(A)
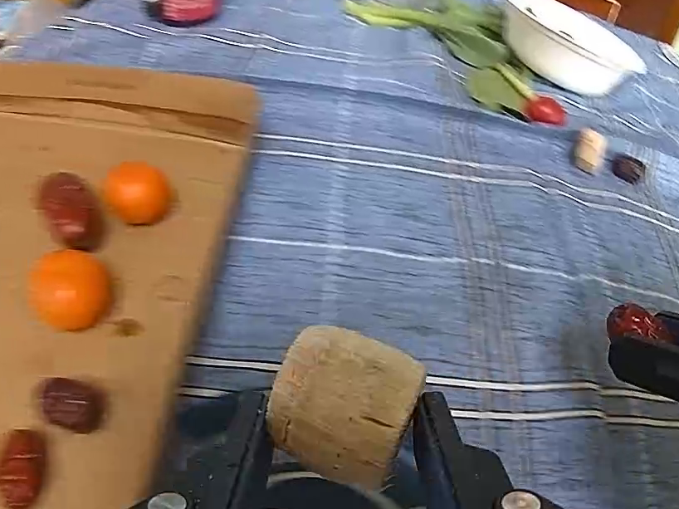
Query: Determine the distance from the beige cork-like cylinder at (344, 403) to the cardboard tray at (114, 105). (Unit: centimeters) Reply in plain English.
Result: The beige cork-like cylinder at (344, 403) and the cardboard tray at (114, 105) are 25.7cm apart.
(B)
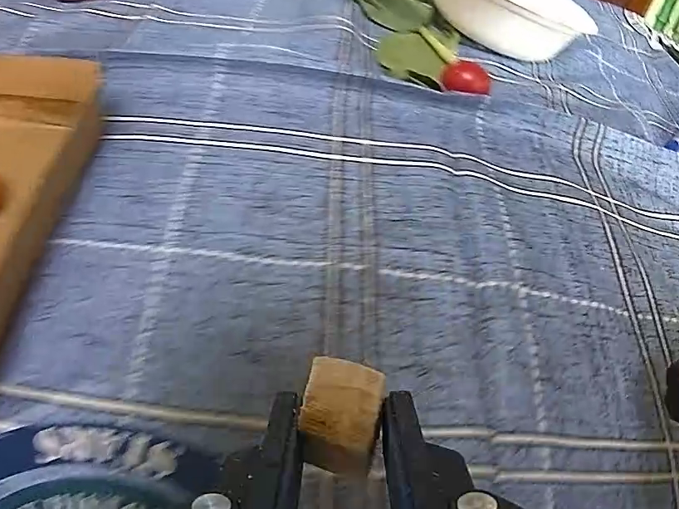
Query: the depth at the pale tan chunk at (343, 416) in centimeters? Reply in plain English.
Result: In camera coordinates, the pale tan chunk at (343, 416) has a depth of 10.6cm.
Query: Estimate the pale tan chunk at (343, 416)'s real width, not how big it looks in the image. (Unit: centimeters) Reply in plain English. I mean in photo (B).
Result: For the pale tan chunk at (343, 416), the width is 1.8cm.
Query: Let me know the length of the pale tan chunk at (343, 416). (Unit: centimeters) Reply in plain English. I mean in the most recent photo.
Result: At its longest, the pale tan chunk at (343, 416) measures roughly 2.5cm.
